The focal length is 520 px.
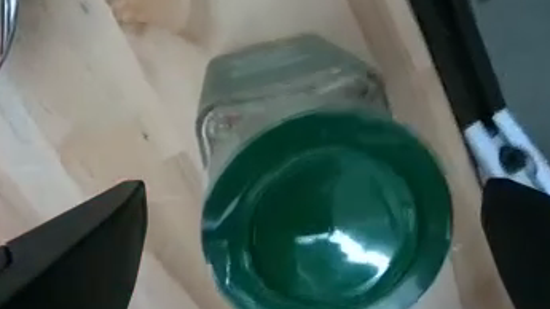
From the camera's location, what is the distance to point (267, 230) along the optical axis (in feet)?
0.288

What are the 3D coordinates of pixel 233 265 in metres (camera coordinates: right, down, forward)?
(-0.007, 0.019, 0.089)

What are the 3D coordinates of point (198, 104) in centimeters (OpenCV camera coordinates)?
(-2.8, -1.9, 18.8)

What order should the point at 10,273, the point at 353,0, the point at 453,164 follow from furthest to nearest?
the point at 453,164 → the point at 353,0 → the point at 10,273

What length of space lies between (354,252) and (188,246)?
128mm

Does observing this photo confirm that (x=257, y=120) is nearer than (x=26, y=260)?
No

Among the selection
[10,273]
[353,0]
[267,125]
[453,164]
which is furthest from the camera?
[453,164]

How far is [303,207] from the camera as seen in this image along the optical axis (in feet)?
0.286

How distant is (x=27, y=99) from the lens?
7.15 inches

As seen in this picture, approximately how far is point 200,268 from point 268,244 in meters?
0.128

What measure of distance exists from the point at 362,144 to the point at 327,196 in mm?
11

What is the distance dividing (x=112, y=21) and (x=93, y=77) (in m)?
0.021

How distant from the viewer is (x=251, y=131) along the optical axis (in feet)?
0.296

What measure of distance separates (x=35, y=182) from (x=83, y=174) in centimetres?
1.8

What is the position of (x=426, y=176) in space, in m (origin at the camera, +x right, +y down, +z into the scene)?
(0.025, 0.003, 0.087)

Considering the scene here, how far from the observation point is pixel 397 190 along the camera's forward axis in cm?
8.7

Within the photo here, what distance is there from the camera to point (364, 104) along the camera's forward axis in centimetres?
9.1

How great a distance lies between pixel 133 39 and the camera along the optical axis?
17.8cm

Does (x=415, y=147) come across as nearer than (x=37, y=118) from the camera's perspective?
Yes

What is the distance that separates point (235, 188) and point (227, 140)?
13 mm

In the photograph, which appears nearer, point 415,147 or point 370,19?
point 415,147

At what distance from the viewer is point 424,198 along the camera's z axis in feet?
0.288

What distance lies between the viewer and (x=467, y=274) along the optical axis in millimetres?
222
